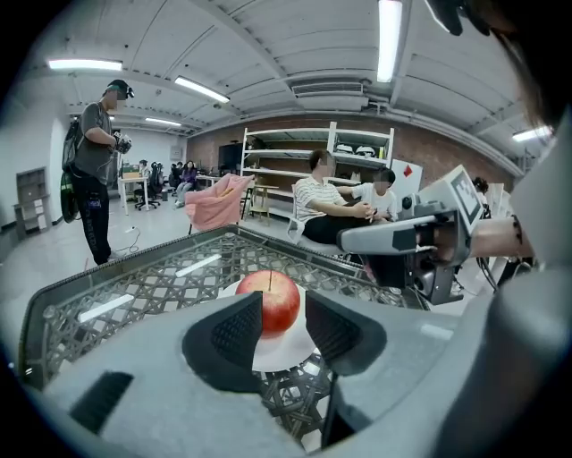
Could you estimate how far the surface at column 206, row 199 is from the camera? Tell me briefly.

Looking through the camera, the surface at column 206, row 199 is about 118.7 cm away.

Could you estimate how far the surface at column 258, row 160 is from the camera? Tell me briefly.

Looking through the camera, the surface at column 258, row 160 is about 330.7 cm away.

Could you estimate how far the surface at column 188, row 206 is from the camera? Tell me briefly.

Looking through the camera, the surface at column 188, row 206 is about 141.0 cm away.

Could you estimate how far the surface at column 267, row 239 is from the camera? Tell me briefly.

Looking through the camera, the surface at column 267, row 239 is about 42.4 cm away.

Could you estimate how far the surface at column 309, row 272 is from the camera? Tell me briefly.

Looking through the camera, the surface at column 309, row 272 is about 31.4 cm away.

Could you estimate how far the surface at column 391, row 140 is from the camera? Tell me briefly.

Looking through the camera, the surface at column 391, row 140 is about 163.7 cm away.

